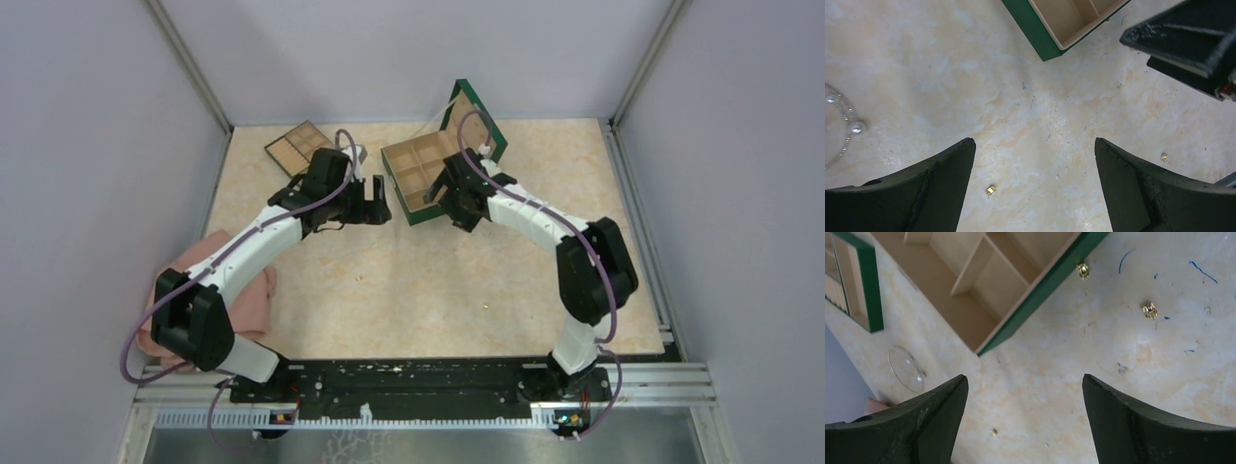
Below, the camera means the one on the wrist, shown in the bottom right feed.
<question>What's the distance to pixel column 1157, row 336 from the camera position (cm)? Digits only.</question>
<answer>18.0</answer>
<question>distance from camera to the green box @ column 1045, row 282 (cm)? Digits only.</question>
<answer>15.9</answer>
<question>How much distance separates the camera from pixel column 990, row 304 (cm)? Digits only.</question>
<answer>24.7</answer>
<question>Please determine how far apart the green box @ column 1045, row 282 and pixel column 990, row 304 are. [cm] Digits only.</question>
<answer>10.6</answer>
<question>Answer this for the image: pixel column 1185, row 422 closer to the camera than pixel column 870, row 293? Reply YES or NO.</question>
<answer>YES</answer>
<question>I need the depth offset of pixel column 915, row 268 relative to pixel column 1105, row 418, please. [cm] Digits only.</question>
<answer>11.1</answer>
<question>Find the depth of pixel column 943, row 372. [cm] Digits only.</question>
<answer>36.4</answer>
